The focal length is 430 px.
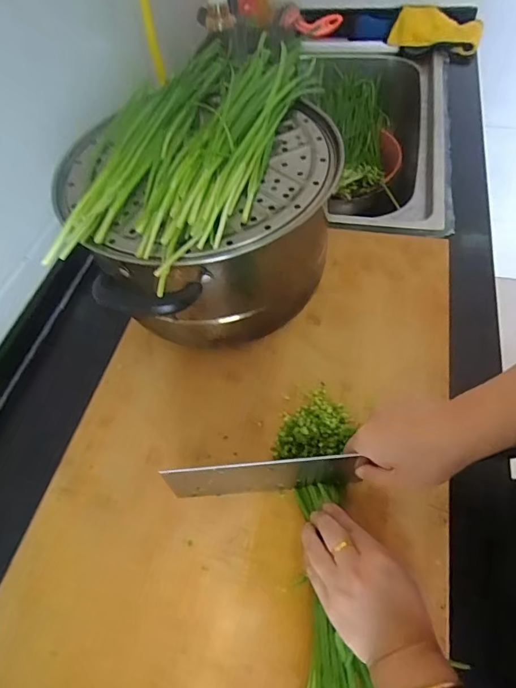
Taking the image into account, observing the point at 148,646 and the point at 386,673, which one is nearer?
the point at 386,673

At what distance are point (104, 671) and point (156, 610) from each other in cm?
5.6

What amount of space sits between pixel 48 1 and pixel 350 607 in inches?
59.97

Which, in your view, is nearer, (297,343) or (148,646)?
(148,646)

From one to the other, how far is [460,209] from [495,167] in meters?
0.26

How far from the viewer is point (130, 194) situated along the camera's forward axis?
16.27 inches

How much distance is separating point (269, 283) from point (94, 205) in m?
0.18

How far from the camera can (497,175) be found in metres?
1.18

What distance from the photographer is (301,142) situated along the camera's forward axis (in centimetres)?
43.6

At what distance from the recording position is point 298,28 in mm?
990

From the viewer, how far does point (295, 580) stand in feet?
1.20

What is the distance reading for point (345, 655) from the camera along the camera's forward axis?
1.085 feet

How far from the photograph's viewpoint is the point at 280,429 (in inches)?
17.63

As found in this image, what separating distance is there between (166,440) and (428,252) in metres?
0.41

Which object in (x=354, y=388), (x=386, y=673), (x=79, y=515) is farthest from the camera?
(x=354, y=388)

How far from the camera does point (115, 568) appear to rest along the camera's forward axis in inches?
14.98

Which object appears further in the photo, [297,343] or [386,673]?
[297,343]

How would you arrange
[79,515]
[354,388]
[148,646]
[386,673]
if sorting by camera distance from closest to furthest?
1. [386,673]
2. [148,646]
3. [79,515]
4. [354,388]

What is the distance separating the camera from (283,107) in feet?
1.46

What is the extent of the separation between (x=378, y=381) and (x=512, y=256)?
1225 mm

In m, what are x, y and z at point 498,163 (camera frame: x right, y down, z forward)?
(0.647, -0.487, 1.150)

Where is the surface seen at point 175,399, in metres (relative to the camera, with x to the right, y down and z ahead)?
(-0.092, 0.062, 0.475)

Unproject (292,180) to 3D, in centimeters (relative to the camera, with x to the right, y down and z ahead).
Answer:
(3.3, -15.5, 40.4)
